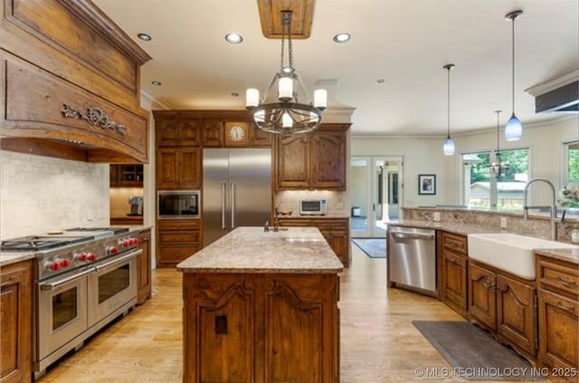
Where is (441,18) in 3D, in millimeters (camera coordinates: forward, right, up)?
(2553, 1355, 1545)

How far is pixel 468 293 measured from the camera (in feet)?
9.79

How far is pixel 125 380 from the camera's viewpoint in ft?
6.84

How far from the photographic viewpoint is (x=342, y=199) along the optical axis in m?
5.49

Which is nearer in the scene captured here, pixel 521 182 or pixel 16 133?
pixel 16 133

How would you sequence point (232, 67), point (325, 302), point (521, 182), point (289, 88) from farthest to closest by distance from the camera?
point (521, 182) → point (232, 67) → point (289, 88) → point (325, 302)

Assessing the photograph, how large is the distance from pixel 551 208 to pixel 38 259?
4.18 meters

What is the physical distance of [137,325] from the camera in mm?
2916

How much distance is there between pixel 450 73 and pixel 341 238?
9.72 ft

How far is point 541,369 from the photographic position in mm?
2102

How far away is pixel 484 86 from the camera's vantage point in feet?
14.0

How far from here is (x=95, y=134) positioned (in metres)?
2.47

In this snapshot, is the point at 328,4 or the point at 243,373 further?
the point at 328,4

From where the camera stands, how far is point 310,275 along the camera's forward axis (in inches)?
70.4

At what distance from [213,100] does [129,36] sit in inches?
81.5

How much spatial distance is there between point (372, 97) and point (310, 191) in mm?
1983

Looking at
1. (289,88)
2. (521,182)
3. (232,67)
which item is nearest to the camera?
(289,88)

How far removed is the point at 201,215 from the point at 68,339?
2842 mm

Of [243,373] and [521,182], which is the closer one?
[243,373]

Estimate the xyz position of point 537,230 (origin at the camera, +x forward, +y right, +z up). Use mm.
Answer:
(2814, 2448, -383)

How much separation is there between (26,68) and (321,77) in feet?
10.1

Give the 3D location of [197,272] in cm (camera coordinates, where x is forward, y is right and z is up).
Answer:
(175, -56, -49)

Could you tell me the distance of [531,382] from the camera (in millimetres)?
2047
